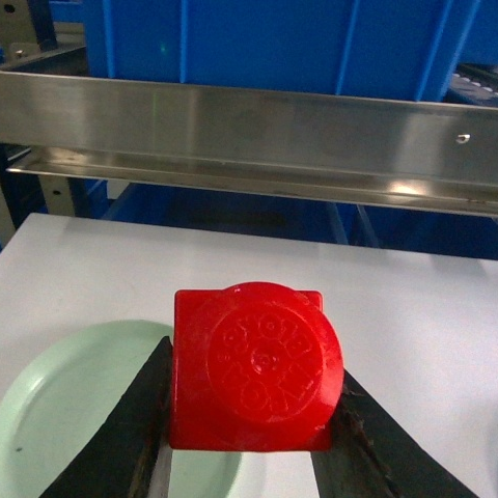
<question>which one is more distant the green plate or the white table
Reply in plain English.</question>
<answer>The white table.</answer>
<question>How far are the white table and the red block from each other? Measure in centimetres. Reply in plain English.</question>
<answer>38.3 cm or so.</answer>
<question>Looking at the red block, how wide is it? Measure in centimetres. Reply in plain English.</question>
<answer>Somewhere near 3.1 cm.</answer>
<question>From where this photo was taken, how far away is the red block? Measure in centimetres. Reply in plain English.</question>
<answer>Depth: 7.4 cm.</answer>
